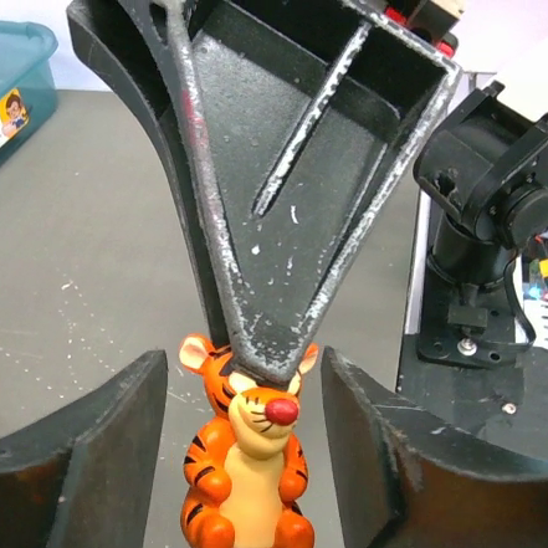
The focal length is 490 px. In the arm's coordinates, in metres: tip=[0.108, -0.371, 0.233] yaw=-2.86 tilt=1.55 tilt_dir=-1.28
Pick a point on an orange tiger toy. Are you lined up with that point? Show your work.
Orange tiger toy: at (245, 466)
Going straight down, the gripper lands at: (241, 361)
Error right in the picture ≈ 0.005 m
Error up in the picture ≈ -0.042 m
Picture right, in the arm's axes = (cos(yaw), sin(yaw)) = (cos(-2.86), sin(-2.86)) = (-0.961, -0.278)
Picture up, in the arm's axes = (-sin(yaw), cos(yaw)) = (0.278, -0.961)
Move = error right × picture right + error up × picture up = 0.005 × (-0.961, -0.278) + (-0.042) × (0.278, -0.961) = (-0.016, 0.039) m
New position = tip + move = (0.108, -0.371) + (-0.016, 0.039) = (0.092, -0.332) m
Distance to move = √((-0.016)² + 0.039²) = 0.042 m
Lined up (within 0.02 m)? 0.042 ≥ 0.02, so no
